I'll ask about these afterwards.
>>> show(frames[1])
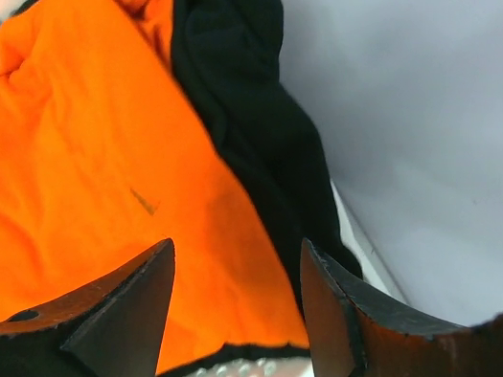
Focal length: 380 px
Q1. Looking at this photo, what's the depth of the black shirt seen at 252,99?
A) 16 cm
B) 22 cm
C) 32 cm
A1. A)

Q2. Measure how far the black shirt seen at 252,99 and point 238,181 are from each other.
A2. 3 cm

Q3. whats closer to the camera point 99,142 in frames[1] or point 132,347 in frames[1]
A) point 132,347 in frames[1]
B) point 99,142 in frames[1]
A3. A)

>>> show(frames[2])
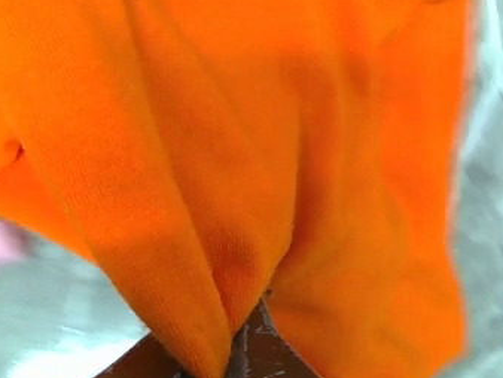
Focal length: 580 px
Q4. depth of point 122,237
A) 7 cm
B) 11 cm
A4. B)

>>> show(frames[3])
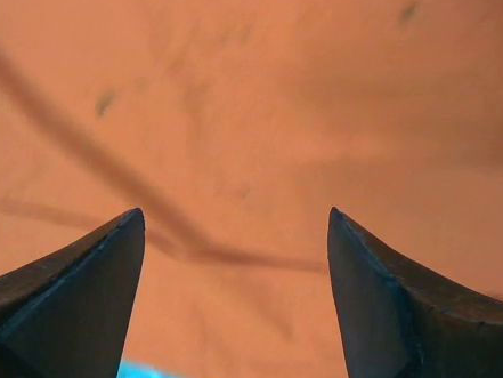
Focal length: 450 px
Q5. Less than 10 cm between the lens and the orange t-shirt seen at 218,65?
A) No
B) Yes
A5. A)

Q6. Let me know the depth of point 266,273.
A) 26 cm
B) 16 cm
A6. A)

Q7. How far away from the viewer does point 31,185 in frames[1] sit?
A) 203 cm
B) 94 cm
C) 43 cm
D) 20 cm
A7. D)

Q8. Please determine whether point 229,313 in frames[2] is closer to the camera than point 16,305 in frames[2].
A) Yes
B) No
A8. A)

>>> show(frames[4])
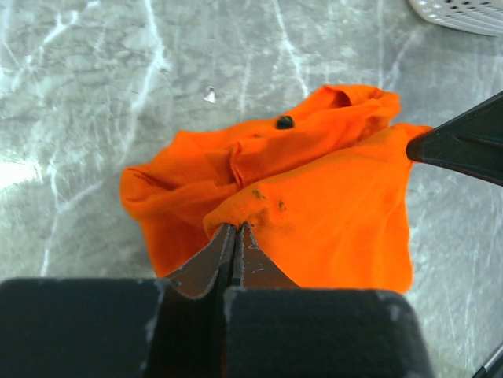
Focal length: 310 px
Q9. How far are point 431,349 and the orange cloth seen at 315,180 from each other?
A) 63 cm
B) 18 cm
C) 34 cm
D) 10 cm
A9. C)

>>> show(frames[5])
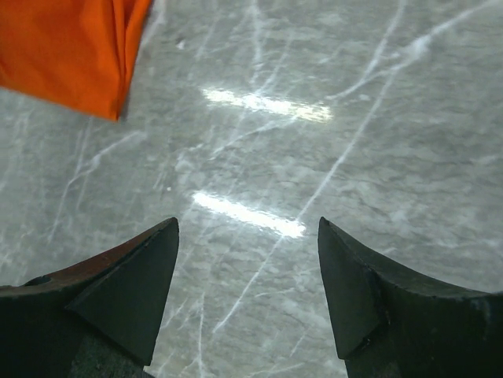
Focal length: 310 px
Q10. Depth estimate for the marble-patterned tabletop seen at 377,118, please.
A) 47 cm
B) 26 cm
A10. B)

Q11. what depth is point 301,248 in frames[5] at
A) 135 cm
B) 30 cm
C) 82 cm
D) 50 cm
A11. B)

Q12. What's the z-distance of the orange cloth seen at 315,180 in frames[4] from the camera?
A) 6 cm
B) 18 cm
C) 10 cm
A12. B)

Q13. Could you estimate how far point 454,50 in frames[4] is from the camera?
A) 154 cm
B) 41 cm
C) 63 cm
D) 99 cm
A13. B)

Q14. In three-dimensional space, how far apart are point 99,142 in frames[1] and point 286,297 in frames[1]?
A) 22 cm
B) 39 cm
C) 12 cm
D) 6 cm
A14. C)

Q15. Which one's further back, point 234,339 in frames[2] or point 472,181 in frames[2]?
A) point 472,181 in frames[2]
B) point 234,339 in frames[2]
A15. A)

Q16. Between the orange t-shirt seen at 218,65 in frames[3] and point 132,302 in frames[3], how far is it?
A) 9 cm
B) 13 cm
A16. B)

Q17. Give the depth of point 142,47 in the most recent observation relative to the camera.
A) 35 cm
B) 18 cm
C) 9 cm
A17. A)

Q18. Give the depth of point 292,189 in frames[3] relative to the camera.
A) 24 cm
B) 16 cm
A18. A)

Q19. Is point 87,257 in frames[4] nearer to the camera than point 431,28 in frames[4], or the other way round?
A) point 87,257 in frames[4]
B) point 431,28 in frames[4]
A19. A)

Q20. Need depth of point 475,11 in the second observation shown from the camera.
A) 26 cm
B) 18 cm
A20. A)

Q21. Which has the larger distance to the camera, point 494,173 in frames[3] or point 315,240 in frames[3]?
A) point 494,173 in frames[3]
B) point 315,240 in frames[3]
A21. B)

